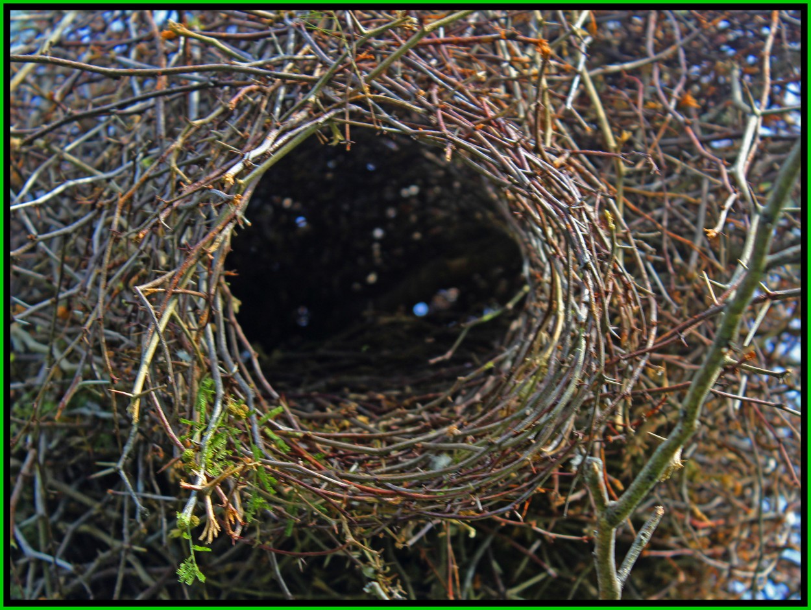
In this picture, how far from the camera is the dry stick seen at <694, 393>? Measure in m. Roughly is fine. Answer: approx. 0.36 m
